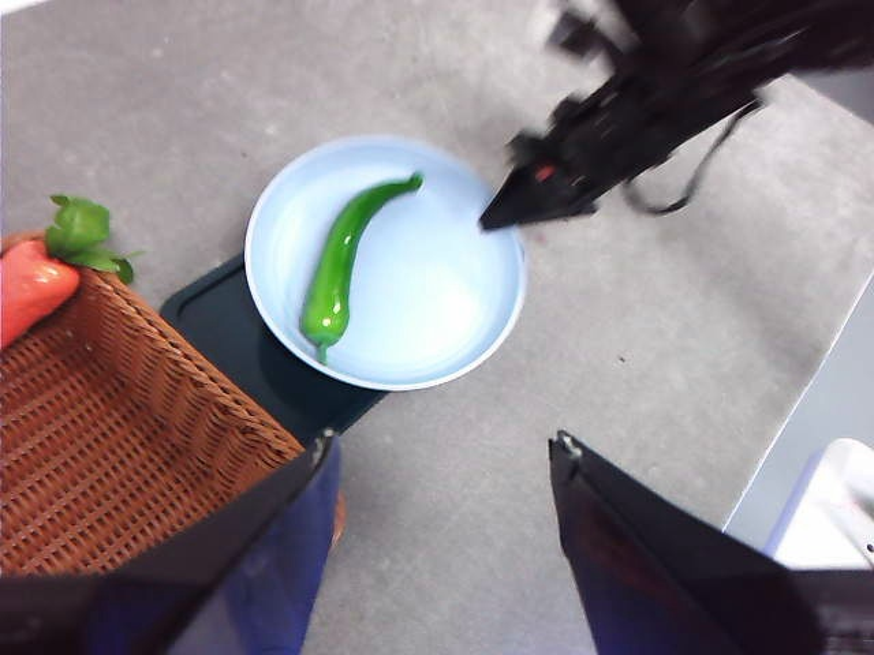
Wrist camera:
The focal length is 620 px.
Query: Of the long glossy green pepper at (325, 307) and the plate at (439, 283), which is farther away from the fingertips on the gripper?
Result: the plate
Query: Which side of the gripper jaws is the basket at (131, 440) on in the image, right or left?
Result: left
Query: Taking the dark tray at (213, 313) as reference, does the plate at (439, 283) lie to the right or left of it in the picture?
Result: right
